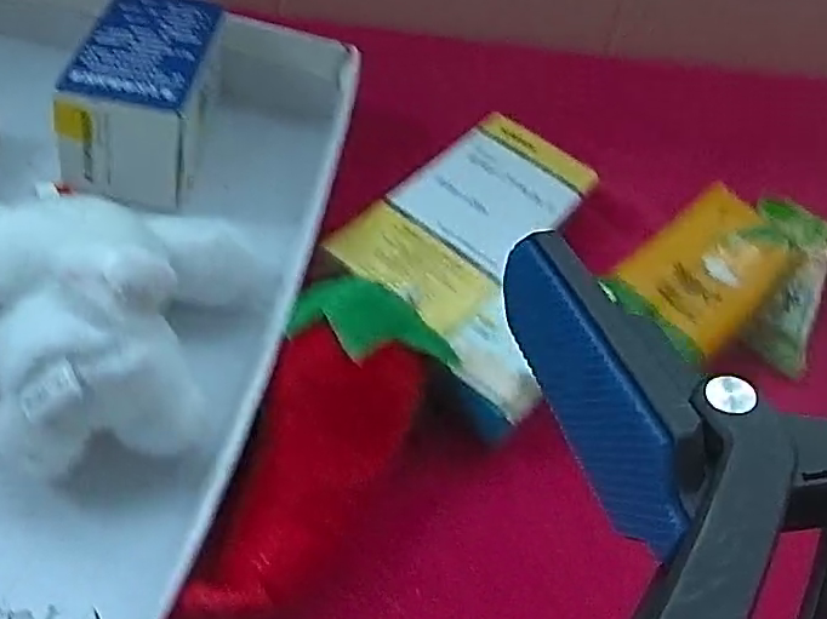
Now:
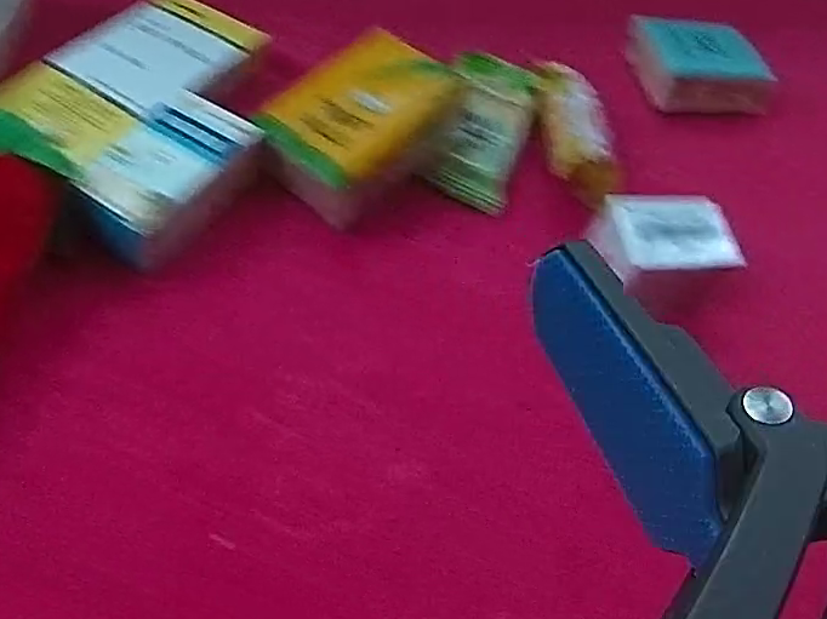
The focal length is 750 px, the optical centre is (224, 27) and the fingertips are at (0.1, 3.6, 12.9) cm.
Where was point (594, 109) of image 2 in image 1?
out of view
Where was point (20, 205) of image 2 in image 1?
[396, 396]
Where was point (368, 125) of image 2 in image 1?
[718, 298]
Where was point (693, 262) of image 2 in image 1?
out of view
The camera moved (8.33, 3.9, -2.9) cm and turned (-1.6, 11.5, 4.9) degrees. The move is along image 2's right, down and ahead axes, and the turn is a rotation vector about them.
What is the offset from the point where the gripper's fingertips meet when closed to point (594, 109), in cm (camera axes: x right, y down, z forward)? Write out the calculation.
In image 1: out of view, so can't triangulate
Depth by eye ≈ 29.5 cm
Right of the camera ≈ 16.0 cm
Down from the camera ≈ 3.6 cm
From the fingertips = (right, down, depth) - fingertips = (16.0, 3.6, 29.5) - (0.1, 3.6, 12.9) = (15.9, 0.0, 16.6) cm
Between the fingers? no
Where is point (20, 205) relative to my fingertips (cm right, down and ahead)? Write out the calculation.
In image 1: (396, 396)
Lens distortion: too large to triangulate
Depth by eye ≈ 22.5 cm
Right of the camera ≈ -6.4 cm
Down from the camera ≈ 5.6 cm
From the fingertips = (right, down, depth) - fingertips = (-6.4, 5.6, 22.5) - (0.1, 3.6, 12.9) = (-6.5, 2.0, 9.6) cm
Between the fingers? no
